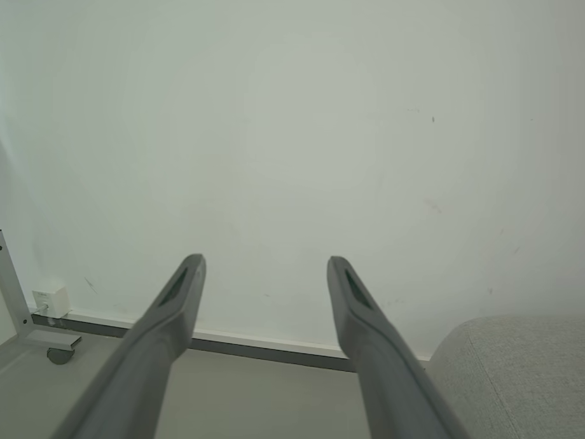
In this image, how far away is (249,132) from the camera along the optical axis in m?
0.653

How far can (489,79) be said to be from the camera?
0.553 m

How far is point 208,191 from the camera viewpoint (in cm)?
70.6

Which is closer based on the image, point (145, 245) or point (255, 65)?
point (255, 65)

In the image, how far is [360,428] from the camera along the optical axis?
61.5 centimetres

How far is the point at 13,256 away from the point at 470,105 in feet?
4.147

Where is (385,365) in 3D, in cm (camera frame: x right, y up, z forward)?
(2.1, -3.3, 6.9)

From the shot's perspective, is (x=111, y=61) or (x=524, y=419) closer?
(x=524, y=419)

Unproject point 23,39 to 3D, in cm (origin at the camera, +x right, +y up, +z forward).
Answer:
(-62.0, 42.0, 68.1)

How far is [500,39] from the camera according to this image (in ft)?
1.755

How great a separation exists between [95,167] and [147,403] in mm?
837

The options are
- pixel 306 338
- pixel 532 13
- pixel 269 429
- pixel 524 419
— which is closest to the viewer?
pixel 524 419

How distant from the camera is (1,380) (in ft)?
2.319

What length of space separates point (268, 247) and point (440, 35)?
50.7cm

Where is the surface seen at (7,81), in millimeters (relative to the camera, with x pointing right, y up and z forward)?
(-704, 344, 719)

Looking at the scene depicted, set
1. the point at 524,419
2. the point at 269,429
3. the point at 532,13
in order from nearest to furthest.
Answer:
the point at 524,419, the point at 532,13, the point at 269,429

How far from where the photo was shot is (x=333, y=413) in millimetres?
657

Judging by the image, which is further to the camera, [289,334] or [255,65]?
[289,334]

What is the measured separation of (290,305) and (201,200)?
33.1 centimetres

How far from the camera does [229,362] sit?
803mm

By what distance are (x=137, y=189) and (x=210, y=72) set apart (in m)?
0.326

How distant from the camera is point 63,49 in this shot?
672mm

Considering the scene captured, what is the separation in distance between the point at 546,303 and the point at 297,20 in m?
0.731
